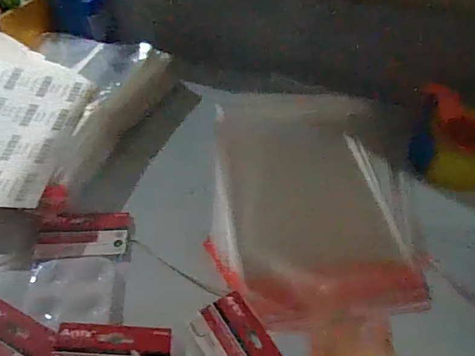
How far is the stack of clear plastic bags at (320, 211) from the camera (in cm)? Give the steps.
Opposite edges: (302, 94), (302, 330)
Real size: about 32.1 cm
Apparent size = 330 - 94 = 236 px
Focal length: about 420 px
Depth = focal length * real size / apparent size = 420 * 32.1 / 236 = 57.1 cm
